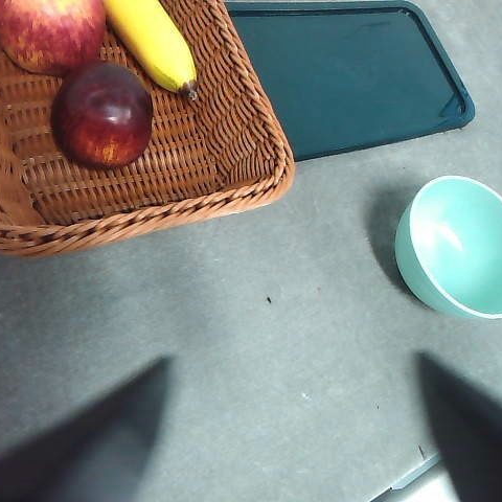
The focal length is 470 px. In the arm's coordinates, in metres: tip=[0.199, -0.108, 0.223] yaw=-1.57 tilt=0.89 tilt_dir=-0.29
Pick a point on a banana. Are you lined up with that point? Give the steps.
Banana: at (154, 44)
Spot straight below the gripper: (187, 443)
Offset right in the image ≈ -0.058 m
Offset up in the image ≈ 0.254 m
Image right, in the arm's axes = (cos(yaw), sin(yaw)) = (cos(-1.57), sin(-1.57)) = (0.001, -1.000)
Image up, in the arm's axes = (-sin(yaw), cos(yaw)) = (1.000, 0.001)
Move = offset right * image right + offset up * image up = -0.058 * (0.001, -1.000) + 0.254 * (1.000, 0.001) = (0.254, 0.058) m
New position = tip + move = (0.199, -0.108) + (0.254, 0.058) = (0.453, -0.050) m
Length of the move = sqrt(0.254^2 + 0.058^2) = 0.261 m
Lined up (within 0.02 m)? 0.261 >= 0.02, so no
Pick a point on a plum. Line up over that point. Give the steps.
Plum: at (103, 116)
Spot straight below the gripper: (187, 443)
Offset right in the image ≈ -0.078 m
Offset up in the image ≈ 0.170 m
Image right, in the arm's axes = (cos(yaw), sin(yaw)) = (cos(-1.57), sin(-1.57)) = (0.001, -1.000)
Image up, in the arm's axes = (-sin(yaw), cos(yaw)) = (1.000, 0.001)
Move = offset right * image right + offset up * image up = -0.078 * (0.001, -1.000) + 0.170 * (1.000, 0.001) = (0.170, 0.078) m
New position = tip + move = (0.199, -0.108) + (0.170, 0.078) = (0.369, -0.030) m
Length of the move = sqrt(0.170^2 + 0.078^2) = 0.187 m
Already lined up (within 0.02 m)? 0.187 >= 0.02, so no
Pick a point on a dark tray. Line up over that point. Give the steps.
Dark tray: at (350, 85)
Spot straight below the gripper: (187, 443)
Offset right in the image ≈ 0.122 m
Offset up in the image ≈ 0.327 m
Image right, in the arm's axes = (cos(yaw), sin(yaw)) = (cos(-1.57), sin(-1.57)) = (0.001, -1.000)
Image up, in the arm's axes = (-sin(yaw), cos(yaw)) = (1.000, 0.001)
Move = offset right * image right + offset up * image up = 0.122 * (0.001, -1.000) + 0.327 * (1.000, 0.001) = (0.327, -0.122) m
New position = tip + move = (0.199, -0.108) + (0.327, -0.122) = (0.526, -0.230) m
Length of the move = sqrt(0.327^2 + (-0.122)^2) = 0.349 m
Already lined up (within 0.02 m)? 0.349 >= 0.02, so no
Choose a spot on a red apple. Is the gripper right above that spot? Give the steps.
Red apple: at (48, 31)
Spot straight below the gripper: (187, 443)
Offset right in the image ≈ -0.118 m
Offset up in the image ≈ 0.222 m
Image right, in the arm's axes = (cos(yaw), sin(yaw)) = (cos(-1.57), sin(-1.57)) = (0.001, -1.000)
Image up, in the arm's axes = (-sin(yaw), cos(yaw)) = (1.000, 0.001)
Move = offset right * image right + offset up * image up = -0.118 * (0.001, -1.000) + 0.222 * (1.000, 0.001) = (0.222, 0.118) m
New position = tip + move = (0.199, -0.108) + (0.222, 0.118) = (0.421, 0.010) m
Length of the move = sqrt(0.222^2 + 0.118^2) = 0.251 m
Lined up (within 0.02 m)? 0.251 >= 0.02, so no
